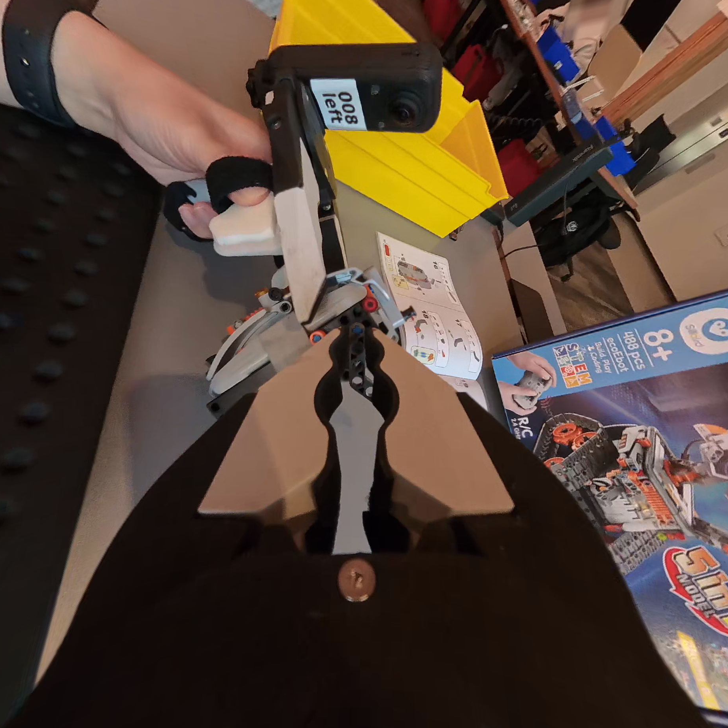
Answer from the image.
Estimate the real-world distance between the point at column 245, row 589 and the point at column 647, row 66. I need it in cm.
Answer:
distance from the point at column 245, row 589 to the point at column 647, row 66 is roughly 701.0 centimeters
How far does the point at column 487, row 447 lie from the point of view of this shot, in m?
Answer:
The range from the camera to the point at column 487, row 447 is 0.078 meters.
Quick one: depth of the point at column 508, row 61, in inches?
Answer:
The point at column 508, row 61 has a depth from the camera of 111.0 inches.
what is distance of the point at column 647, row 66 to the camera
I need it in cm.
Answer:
The depth of the point at column 647, row 66 is 424.5 centimeters.
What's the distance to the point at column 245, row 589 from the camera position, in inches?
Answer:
In camera coordinates, the point at column 245, row 589 has a depth of 2.0 inches.
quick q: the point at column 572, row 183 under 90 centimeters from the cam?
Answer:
yep
